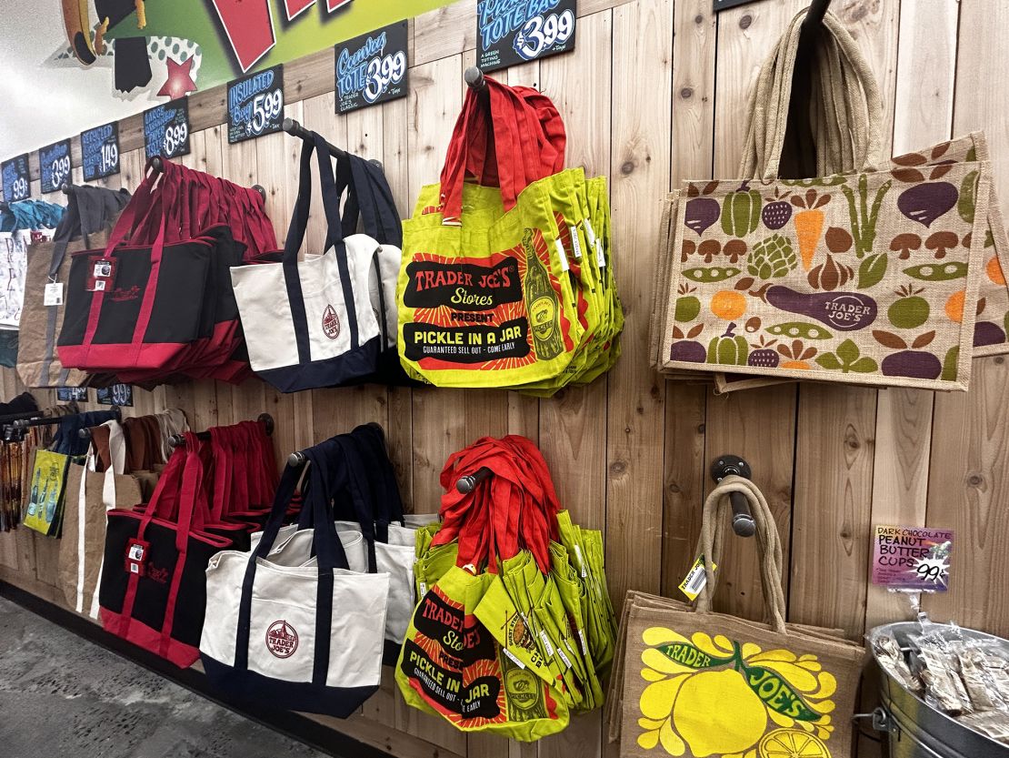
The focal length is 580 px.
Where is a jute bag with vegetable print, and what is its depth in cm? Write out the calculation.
Location: (828, 251)
Opposite edges: (665, 363), (986, 163)
Apparent span = √((986 − 665)² + (363 − 163)²) = 378 px
Actual span ≈ 53.6 cm
Depth = focal length × actual span ÷ apparent span = 580 × 53.6 ÷ 378 = 82.2 cm
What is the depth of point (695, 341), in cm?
86.4
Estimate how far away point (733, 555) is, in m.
1.032
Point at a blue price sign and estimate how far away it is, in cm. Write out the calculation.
Location: (372, 67)
Opposite edges: (337, 112), (405, 22)
Apparent span = √((405 − 337)² + (112 − 22)²) = 113 px
Actual span ≈ 25.3 cm
Depth = focal length × actual span ÷ apparent span = 580 × 25.3 ÷ 113 = 129.9 cm
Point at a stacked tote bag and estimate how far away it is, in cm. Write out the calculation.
Location: (508, 257)
Opposite edges: (505, 385), (512, 88)
Apparent span = √((512 − 505)² + (385 − 88)²) = 297 px
Actual span ≈ 50.5 cm
Depth = focal length × actual span ÷ apparent span = 580 × 50.5 ÷ 297 = 98.6 cm
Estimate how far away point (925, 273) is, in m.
0.777
